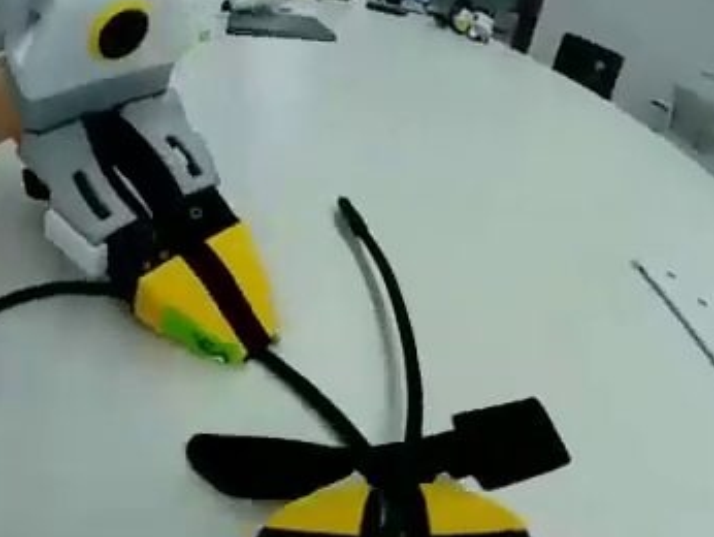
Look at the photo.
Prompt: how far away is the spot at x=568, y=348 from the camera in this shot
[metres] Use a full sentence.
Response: Measured from the camera, the spot at x=568, y=348 is 0.201 m away.

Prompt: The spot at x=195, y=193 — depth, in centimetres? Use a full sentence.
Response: From the lens, the spot at x=195, y=193 is about 17.3 cm away.

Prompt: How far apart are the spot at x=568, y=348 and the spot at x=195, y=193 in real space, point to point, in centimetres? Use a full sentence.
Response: The direct distance between the spot at x=568, y=348 and the spot at x=195, y=193 works out to 19.3 cm.

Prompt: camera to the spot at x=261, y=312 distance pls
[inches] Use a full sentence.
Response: Along the camera's viewing axis, the spot at x=261, y=312 is 6.6 in out.

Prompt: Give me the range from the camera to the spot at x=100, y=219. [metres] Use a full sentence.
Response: The estimated depth of the spot at x=100, y=219 from the camera is 0.144 m.

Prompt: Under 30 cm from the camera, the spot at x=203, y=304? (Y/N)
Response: Y.

